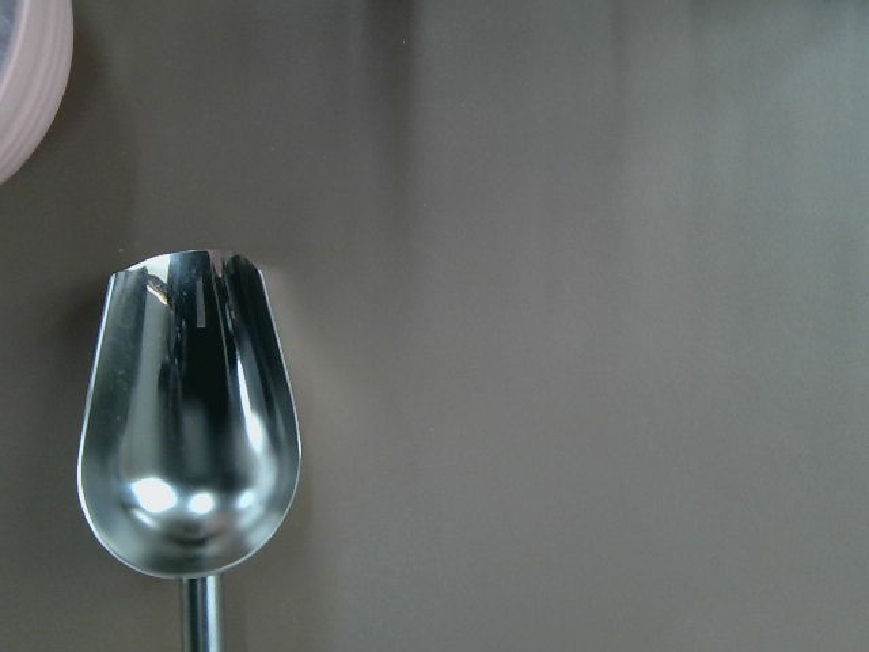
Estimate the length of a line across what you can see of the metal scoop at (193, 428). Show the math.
True size ≈ 14.9 cm
Edge pixels: (173, 577), (218, 252)
Size in pixels = √((218 - 173)² + (577 - 252)²) = 328 px
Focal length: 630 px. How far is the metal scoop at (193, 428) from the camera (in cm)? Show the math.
Distance = focal length × true size / size in pixels = 630 × 14.9 / 328 = 28.6 cm
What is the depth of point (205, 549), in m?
0.285
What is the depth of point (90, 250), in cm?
30.8
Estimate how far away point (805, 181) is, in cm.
33.2
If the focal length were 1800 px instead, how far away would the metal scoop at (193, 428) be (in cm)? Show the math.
Distance = focal length × true size / size in pixels = 1800 × 14.9 / 328 = 81.8 cm
